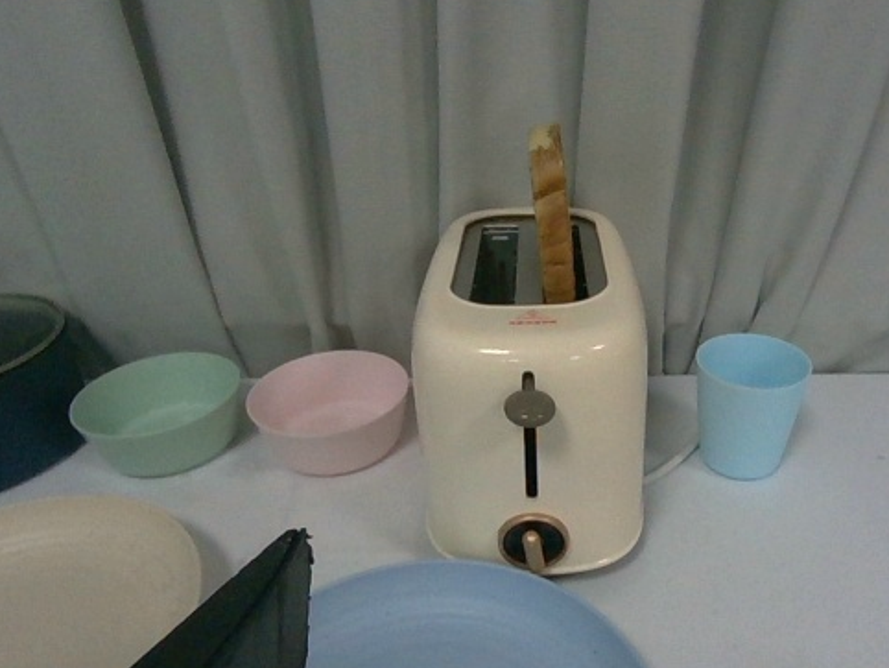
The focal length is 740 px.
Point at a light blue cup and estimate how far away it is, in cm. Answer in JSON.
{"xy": [738, 416], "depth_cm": 47.8}
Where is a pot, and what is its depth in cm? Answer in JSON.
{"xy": [6, 377], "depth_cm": 49.2}
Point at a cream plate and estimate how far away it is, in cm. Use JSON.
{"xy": [54, 591], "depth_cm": 43.3}
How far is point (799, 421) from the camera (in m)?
0.569
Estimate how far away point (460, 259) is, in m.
0.453
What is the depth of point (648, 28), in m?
0.452
